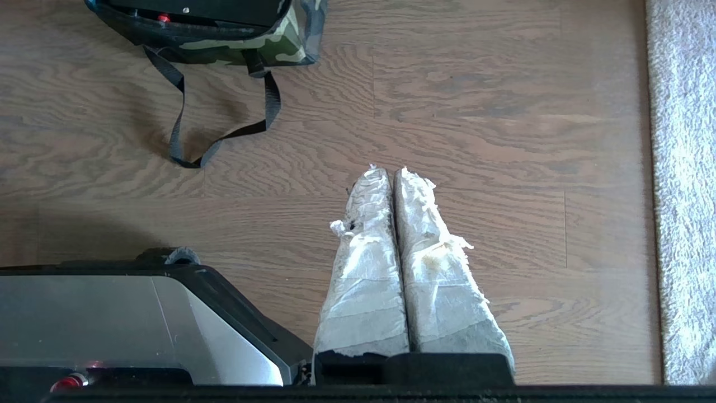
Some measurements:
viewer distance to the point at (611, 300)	23.7 inches
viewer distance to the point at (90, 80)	25.7 inches
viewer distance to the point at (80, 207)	25.5 inches
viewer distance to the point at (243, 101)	25.2 inches
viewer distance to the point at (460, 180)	24.3 inches
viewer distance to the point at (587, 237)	23.8 inches
